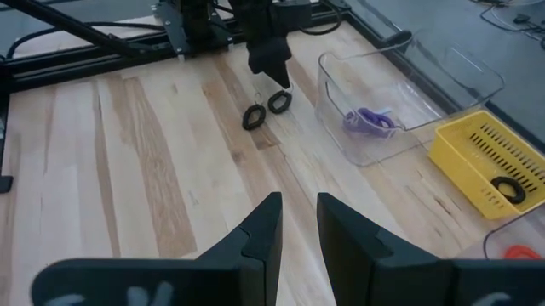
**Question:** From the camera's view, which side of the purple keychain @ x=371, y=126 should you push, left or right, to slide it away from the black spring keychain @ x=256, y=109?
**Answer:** left

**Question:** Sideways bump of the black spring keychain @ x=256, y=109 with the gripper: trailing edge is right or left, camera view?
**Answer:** right

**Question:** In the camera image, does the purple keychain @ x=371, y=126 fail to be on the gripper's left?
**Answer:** yes

